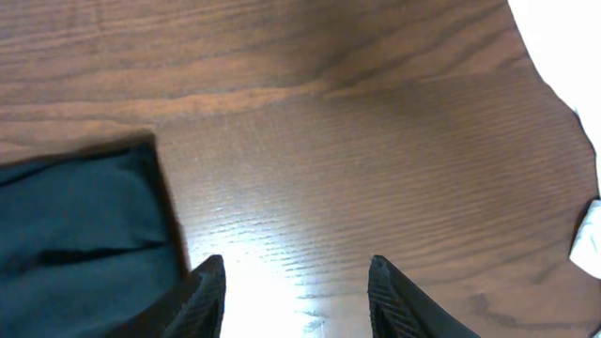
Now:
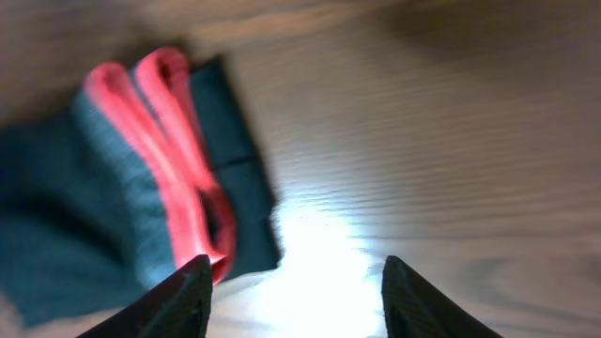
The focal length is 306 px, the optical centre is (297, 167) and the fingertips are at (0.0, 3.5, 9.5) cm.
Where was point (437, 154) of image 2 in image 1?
[351, 217]
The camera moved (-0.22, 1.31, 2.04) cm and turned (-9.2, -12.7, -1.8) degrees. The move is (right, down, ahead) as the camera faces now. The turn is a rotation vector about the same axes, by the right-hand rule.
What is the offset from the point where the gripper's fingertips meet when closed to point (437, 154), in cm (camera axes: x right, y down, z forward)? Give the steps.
In image 1: (351, 217)
Lens distortion: small
Corrected for the turn = (351, 217) rotated by (9.2, 12.7, 1.8) degrees = (423, 172)
Disparity in y = 172 - 154 = 18 px
Pixels from centre = 172 - 167 = 5 px
Depth = (focal length * move down - pixels from centre * move ahead) / disparity = (306 * 1.31 - 5 * 2.04) / 18 = (400.86 - 10.2) / 18 = 390.66 / 18 = 21.7 cm
Right of the camera = (x - centre x) * depth / focal length = (437 - 297) * 21.7 / 306 = 9.9 cm
Down from the camera = (y - centre y) * depth / focal length = (154 - 167) * 21.7 / 306 = -0.9 cm
Offset = (right, down, depth) - fingertips = (9.9, -0.9, 21.7) - (0.0, 3.5, 9.5) = (9.9, -4.4, 12.2) cm
Would closing now pinch that exact spot? no
